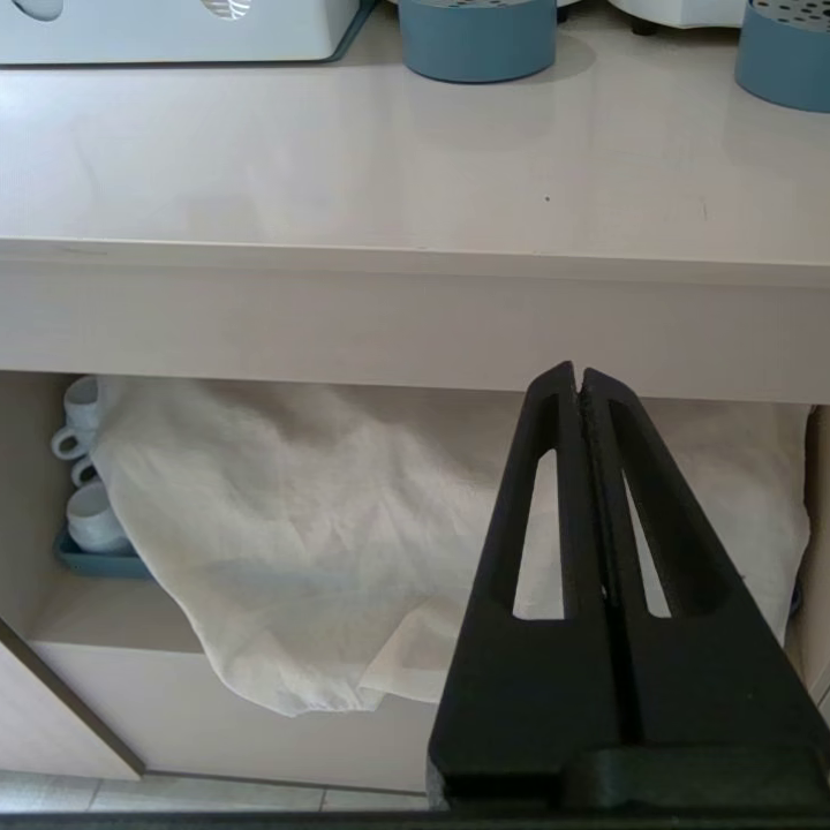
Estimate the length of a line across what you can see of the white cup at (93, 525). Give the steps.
Physical size ≈ 7.3 cm
Endpoints: (77, 490), (106, 553)
Size in pixels = √((106 − 77)² + (553 − 490)²) = 69 px
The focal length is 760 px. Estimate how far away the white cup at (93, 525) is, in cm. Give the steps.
Distance from the camera = focal length × physical size ÷ size in pixels = 760 × 7.3 ÷ 69 = 80.4 cm
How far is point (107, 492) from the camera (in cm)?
75.1
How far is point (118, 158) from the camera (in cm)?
47.0
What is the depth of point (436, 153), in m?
0.469
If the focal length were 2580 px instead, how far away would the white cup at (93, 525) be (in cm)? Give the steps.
Distance from the camera = focal length × physical size ÷ size in pixels = 2580 × 7.3 ÷ 69 = 273.0 cm
